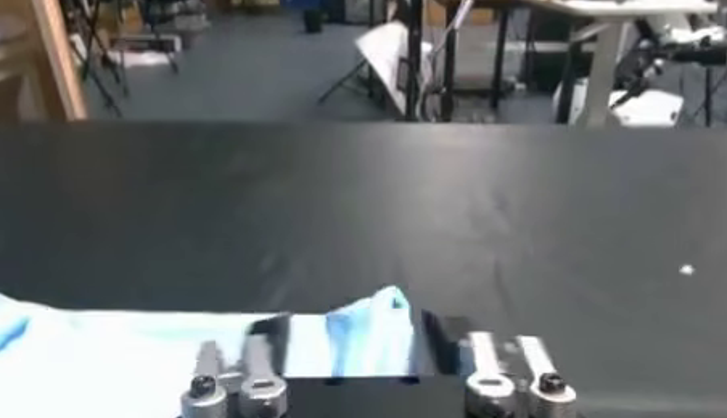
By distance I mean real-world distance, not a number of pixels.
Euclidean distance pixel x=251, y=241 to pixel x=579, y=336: 19.7 centimetres
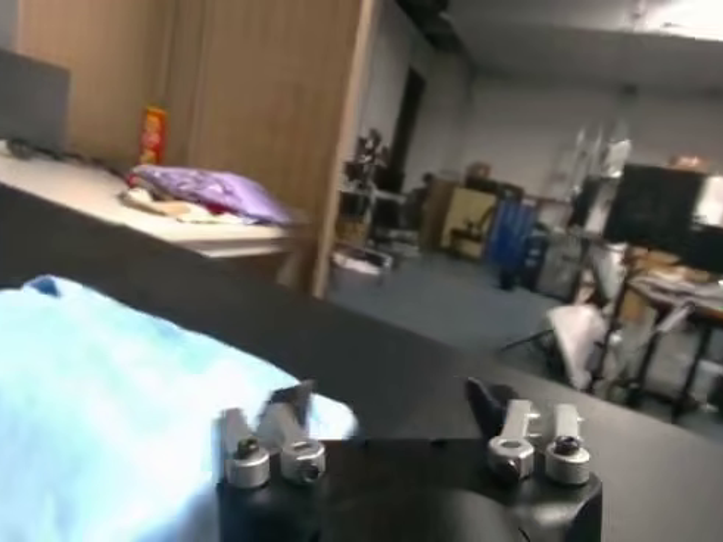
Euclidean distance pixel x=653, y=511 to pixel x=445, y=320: 354.0 centimetres
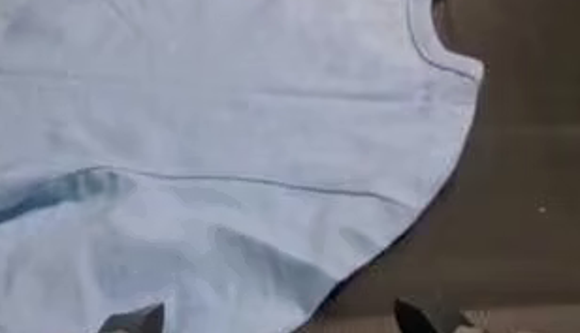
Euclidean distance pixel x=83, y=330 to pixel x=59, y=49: 21.0 centimetres
